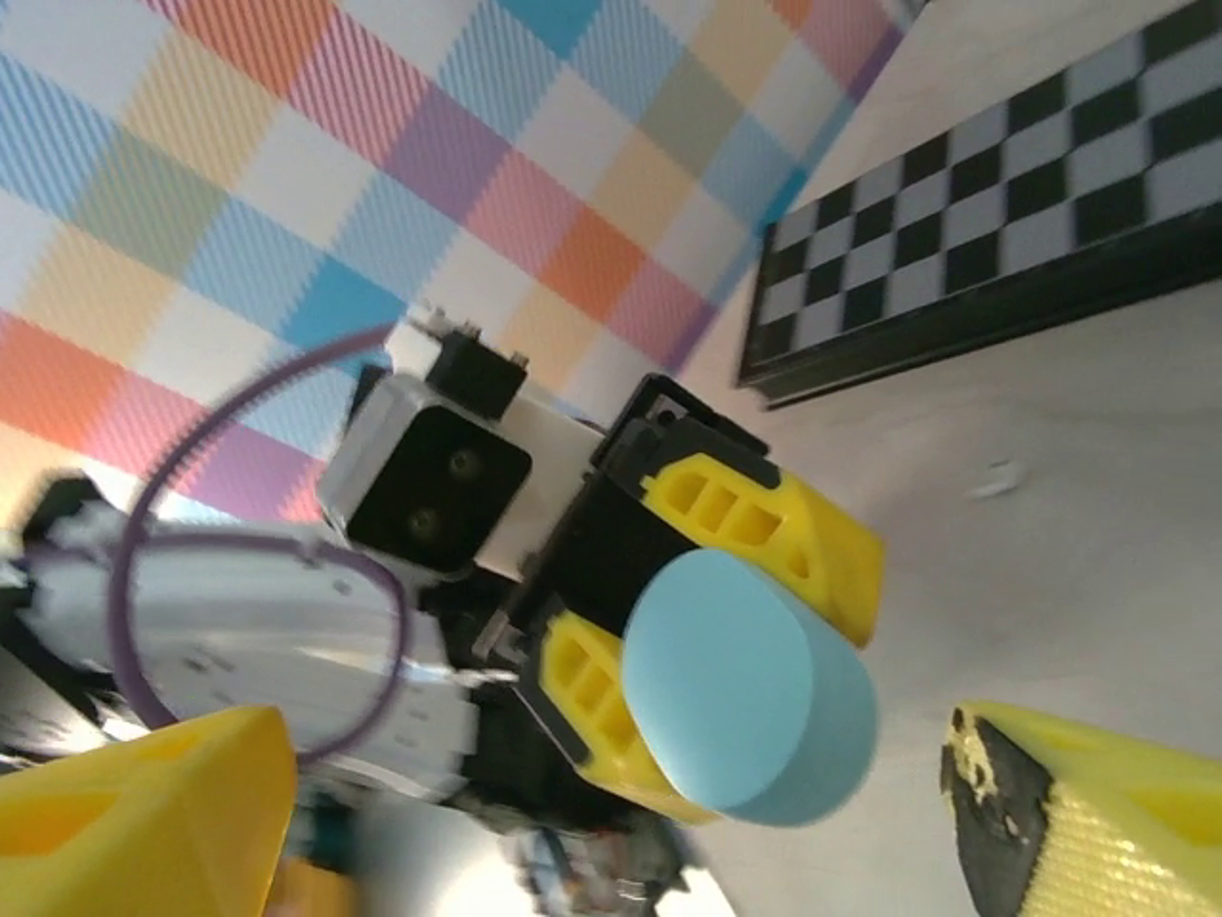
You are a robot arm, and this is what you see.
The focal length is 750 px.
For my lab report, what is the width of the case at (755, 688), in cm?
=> Probably around 5.5 centimeters.
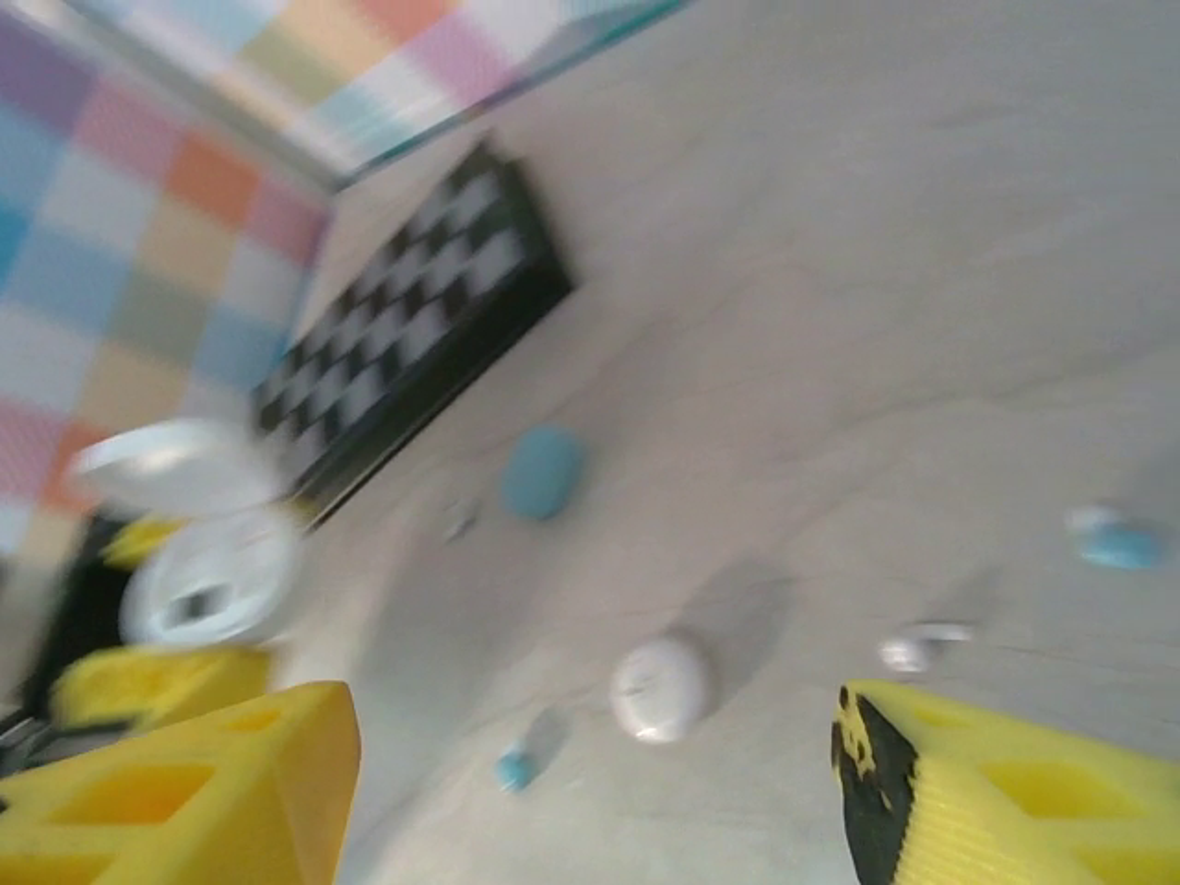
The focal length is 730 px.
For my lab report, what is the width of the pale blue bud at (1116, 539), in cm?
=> Probably around 2.0 centimeters.
